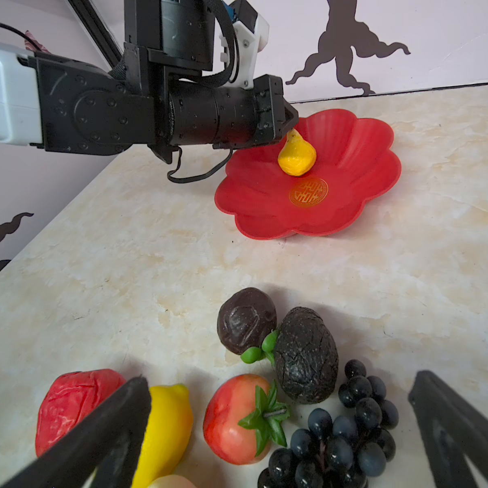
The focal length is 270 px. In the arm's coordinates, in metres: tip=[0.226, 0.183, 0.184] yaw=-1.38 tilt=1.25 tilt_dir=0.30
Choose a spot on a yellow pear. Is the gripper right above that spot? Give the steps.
Yellow pear: at (296, 155)
Going straight down, the gripper lands at: (337, 451)
Error right in the picture ≈ -0.014 m
Error up in the picture ≈ 0.332 m
Picture right, in the arm's axes = (cos(yaw), sin(yaw)) = (cos(-1.38), sin(-1.38)) = (0.190, -0.982)
Picture up, in the arm's axes = (-sin(yaw), cos(yaw)) = (0.982, 0.190)
Move = error right × picture right + error up × picture up = -0.014 × (0.190, -0.982) + 0.332 × (0.982, 0.190) = (0.323, 0.077) m
Target = tip + move = (0.226, 0.183) + (0.323, 0.077) = (0.549, 0.260) m
Distance to move = √(0.323² + 0.077²) = 0.332 m
Lined up (within 0.02 m)? 0.332 ≥ 0.02, so no
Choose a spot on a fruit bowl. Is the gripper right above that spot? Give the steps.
Fruit bowl: at (365, 169)
Going straight down, the gripper lands at: (337, 451)
Error right in the picture ≈ 0.077 m
Error up in the picture ≈ 0.303 m
Picture right, in the arm's axes = (cos(yaw), sin(yaw)) = (cos(-1.38), sin(-1.38)) = (0.190, -0.982)
Picture up, in the arm's axes = (-sin(yaw), cos(yaw)) = (0.982, 0.190)
Move = error right × picture right + error up × picture up = 0.077 × (0.190, -0.982) + 0.303 × (0.982, 0.190) = (0.312, -0.018) m
Target = tip + move = (0.226, 0.183) + (0.312, -0.018) = (0.538, 0.165) m
Distance to move = √(0.312² + (-0.018)²) = 0.313 m
Lined up (within 0.02 m)? 0.313 ≥ 0.02, so no
